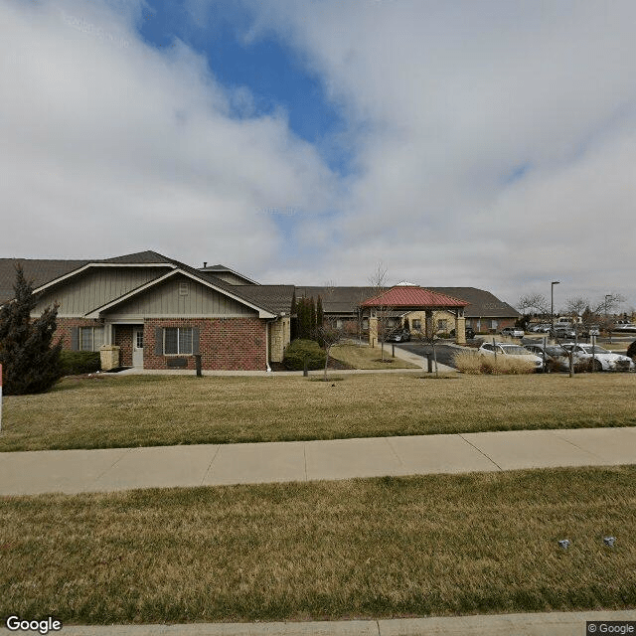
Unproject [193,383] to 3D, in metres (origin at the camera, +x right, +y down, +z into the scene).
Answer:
(-4.51, 2.35, 13.80)

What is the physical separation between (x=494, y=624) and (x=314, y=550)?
1.48 m

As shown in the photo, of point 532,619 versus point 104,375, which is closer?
point 532,619

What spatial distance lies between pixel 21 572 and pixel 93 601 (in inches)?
33.1

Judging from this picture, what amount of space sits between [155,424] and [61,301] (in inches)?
673

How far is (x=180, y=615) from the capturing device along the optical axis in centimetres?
269

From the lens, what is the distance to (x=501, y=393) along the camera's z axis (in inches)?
417

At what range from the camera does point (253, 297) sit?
77.4 feet

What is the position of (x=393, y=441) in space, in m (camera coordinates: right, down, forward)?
(1.30, 2.14, 6.59)

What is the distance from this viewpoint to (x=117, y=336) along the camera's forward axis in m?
19.5

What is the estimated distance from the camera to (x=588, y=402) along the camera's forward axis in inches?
358

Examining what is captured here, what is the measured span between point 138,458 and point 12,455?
2.05 metres

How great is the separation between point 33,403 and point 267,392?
5920 millimetres

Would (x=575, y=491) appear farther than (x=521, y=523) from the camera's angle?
Yes

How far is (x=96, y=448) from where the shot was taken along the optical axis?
642 centimetres

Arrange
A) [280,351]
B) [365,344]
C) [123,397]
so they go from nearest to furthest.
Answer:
[123,397], [280,351], [365,344]

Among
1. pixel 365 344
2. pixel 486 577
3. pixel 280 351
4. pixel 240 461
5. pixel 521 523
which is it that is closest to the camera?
pixel 486 577

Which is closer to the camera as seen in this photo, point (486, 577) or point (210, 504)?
point (486, 577)

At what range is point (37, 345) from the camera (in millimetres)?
11812

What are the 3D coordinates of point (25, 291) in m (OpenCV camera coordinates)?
(-9.57, -0.86, 12.48)

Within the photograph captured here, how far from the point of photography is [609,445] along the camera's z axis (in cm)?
622

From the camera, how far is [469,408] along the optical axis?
8.64 metres

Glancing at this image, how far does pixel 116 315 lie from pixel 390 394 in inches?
578
